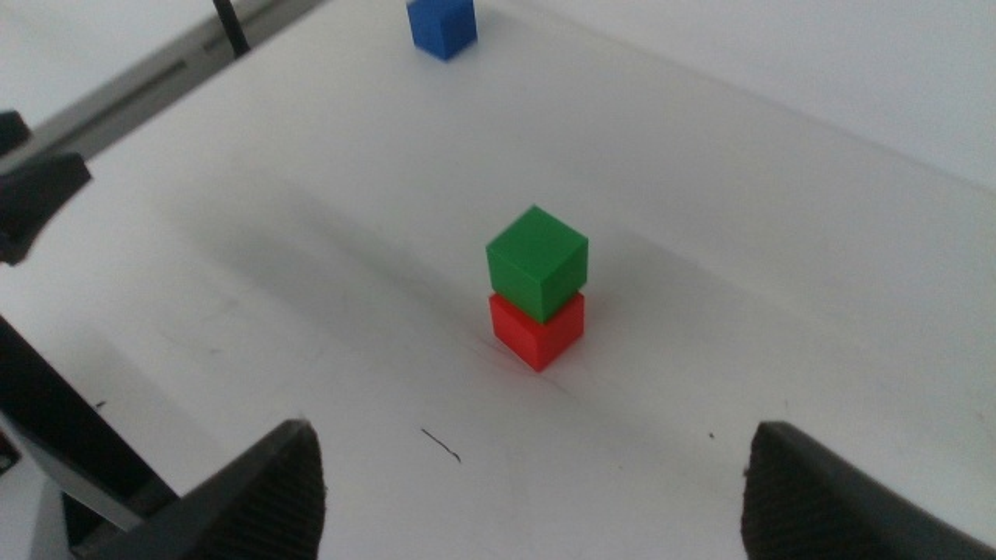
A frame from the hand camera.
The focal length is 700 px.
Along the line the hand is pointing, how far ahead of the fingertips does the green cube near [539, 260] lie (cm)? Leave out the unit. 33.3
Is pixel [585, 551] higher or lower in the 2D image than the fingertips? lower
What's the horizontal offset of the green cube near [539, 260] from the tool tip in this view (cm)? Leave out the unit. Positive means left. -2.1
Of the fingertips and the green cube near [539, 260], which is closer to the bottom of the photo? the fingertips
